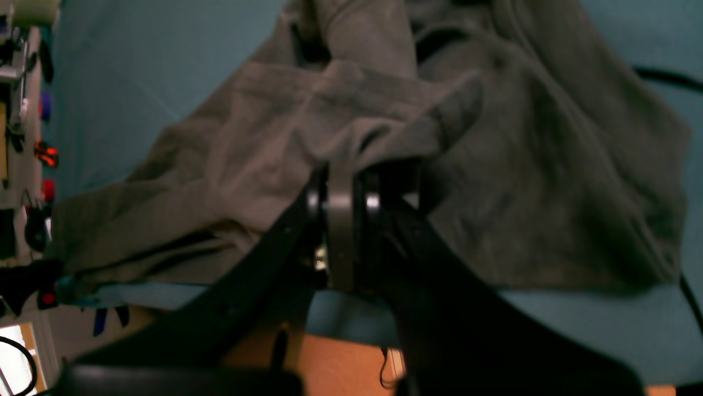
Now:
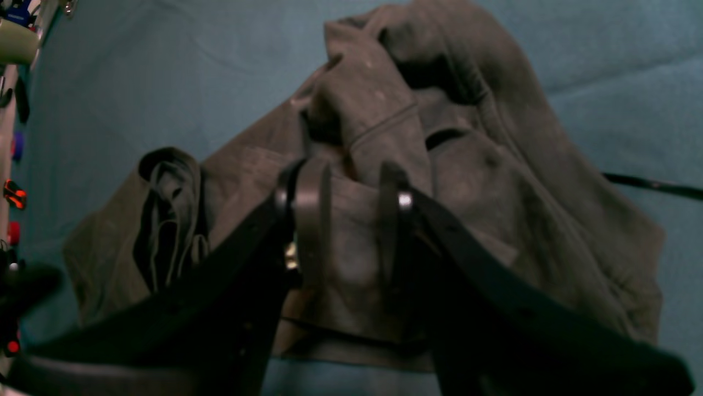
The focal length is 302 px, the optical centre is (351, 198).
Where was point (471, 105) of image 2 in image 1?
[482, 4]
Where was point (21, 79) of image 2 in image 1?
[44, 41]
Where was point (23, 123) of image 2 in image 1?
[48, 83]
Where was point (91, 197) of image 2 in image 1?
[112, 148]
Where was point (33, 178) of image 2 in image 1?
[61, 135]
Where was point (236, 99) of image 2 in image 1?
[237, 32]
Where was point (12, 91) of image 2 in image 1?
[36, 54]
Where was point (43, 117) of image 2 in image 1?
[65, 75]
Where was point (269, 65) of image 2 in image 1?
out of view
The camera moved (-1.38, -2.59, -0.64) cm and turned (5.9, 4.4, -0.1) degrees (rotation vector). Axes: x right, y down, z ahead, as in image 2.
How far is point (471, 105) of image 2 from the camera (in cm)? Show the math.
Same point in image 1: (482, 4)
Lens distortion: small
Without the rotation = (482, 4) rotated by (-5.9, -4.4, 0.1) degrees = (449, 50)
Shift in y = 50 - 105 = -55 px
Pixels from centre = 50 - 198 = -148 px
Depth = (focal length * move down - pixels from centre * move ahead) / shift = (302 * (-2.59) - (-148) * (-0.64)) / (-55) = (-782.18 - 94.72) / (-55) = -876.9 / (-55) = 15.9 cm
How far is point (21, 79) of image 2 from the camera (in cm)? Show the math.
Same point in image 1: (44, 41)
Lens distortion: too large to triangulate
Depth ≈ 59.8 cm
